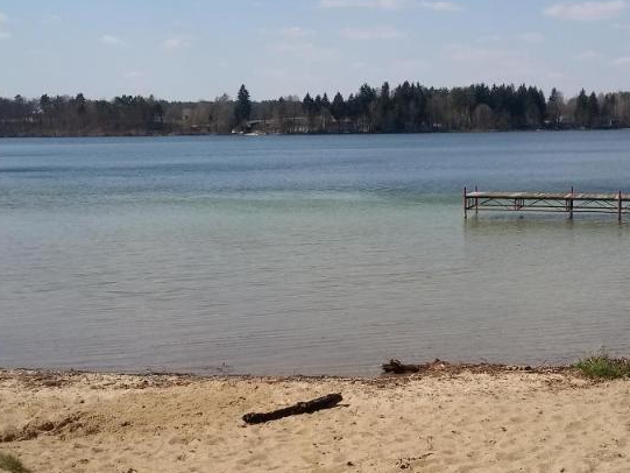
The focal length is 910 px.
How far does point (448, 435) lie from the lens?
8632 mm

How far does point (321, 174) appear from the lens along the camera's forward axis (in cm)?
6552

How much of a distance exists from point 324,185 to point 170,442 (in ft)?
146

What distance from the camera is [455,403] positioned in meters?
10.0

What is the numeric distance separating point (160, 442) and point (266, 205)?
31676 mm

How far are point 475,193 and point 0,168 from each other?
57205mm

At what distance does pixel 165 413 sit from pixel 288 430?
67.6 inches

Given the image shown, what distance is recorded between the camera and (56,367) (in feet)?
46.2

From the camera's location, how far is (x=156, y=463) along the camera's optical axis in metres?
8.22

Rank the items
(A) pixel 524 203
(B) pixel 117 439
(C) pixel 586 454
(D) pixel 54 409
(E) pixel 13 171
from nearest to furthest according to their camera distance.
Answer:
(C) pixel 586 454 → (B) pixel 117 439 → (D) pixel 54 409 → (A) pixel 524 203 → (E) pixel 13 171

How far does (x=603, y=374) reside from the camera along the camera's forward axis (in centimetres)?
1098

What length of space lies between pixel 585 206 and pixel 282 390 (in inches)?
1147

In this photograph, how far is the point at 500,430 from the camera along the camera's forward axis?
8669mm

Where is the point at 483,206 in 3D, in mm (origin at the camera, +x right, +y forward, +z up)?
(7030, 37294, 1228)

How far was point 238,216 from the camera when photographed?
117 feet

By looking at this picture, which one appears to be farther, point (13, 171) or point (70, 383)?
point (13, 171)

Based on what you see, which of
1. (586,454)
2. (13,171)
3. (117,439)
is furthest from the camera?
(13,171)

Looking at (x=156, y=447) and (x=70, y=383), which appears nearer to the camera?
(x=156, y=447)

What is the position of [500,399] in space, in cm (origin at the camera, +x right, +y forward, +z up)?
(207, 1008, -181)

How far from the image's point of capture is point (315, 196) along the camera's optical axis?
45190 millimetres

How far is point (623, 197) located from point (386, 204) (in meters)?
10.9

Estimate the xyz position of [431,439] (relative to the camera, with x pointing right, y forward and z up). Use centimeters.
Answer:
(109, 849, -189)

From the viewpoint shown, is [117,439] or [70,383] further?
[70,383]
